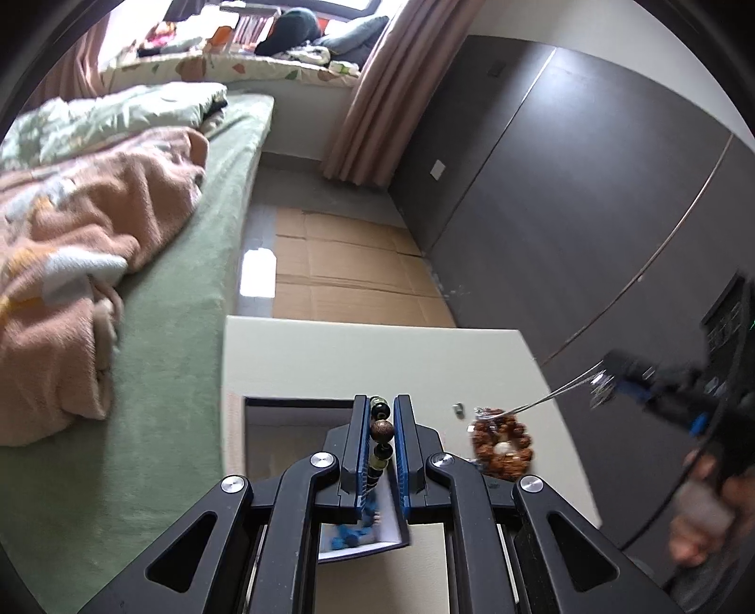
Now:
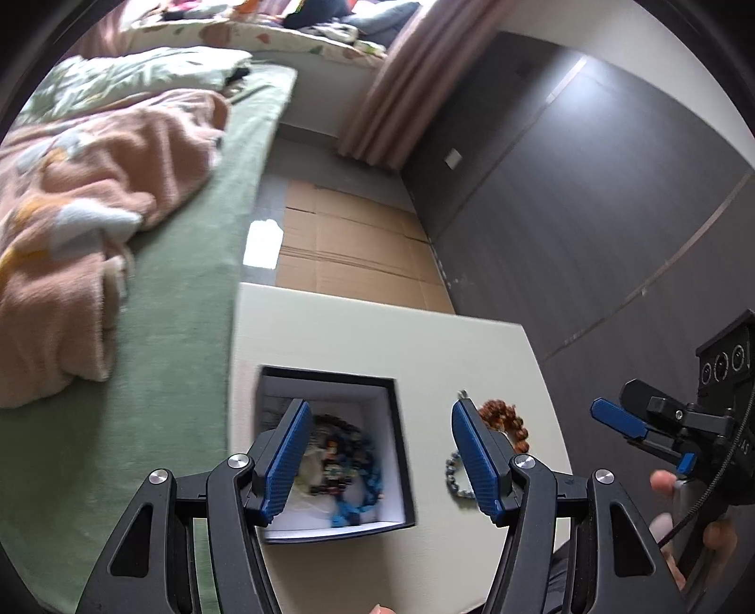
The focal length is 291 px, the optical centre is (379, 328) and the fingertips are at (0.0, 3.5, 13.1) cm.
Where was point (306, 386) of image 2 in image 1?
[292, 413]
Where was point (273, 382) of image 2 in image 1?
[260, 412]
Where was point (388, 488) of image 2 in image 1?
[383, 509]
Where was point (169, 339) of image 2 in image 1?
[161, 376]
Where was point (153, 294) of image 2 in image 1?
[143, 334]
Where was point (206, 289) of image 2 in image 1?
[193, 325]
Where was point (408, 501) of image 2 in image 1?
[401, 522]
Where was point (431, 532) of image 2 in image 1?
[430, 550]
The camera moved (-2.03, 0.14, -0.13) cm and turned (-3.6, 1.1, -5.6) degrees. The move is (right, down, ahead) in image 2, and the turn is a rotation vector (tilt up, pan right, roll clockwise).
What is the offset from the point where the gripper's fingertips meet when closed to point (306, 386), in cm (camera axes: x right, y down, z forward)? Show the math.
In image 1: (292, 413)
Lens distortion: too large to triangulate
Depth: about 21.0 cm
Right of the camera: about -5.5 cm
Down from the camera: about 4.3 cm
Offset = (right, down, depth) - fingertips = (-5.5, 4.3, 21.0) - (0.0, 3.5, 13.1) = (-5.5, 0.8, 7.9) cm
Between the fingers? no
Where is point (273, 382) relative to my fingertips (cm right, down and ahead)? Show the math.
In image 1: (260, 412)
Lens distortion: too large to triangulate
Depth: about 19.7 cm
Right of the camera: about -7.6 cm
Down from the camera: about 3.9 cm
Offset = (right, down, depth) - fingertips = (-7.6, 3.9, 19.7) - (0.0, 3.5, 13.1) = (-7.6, 0.4, 6.6) cm
Between the fingers? no
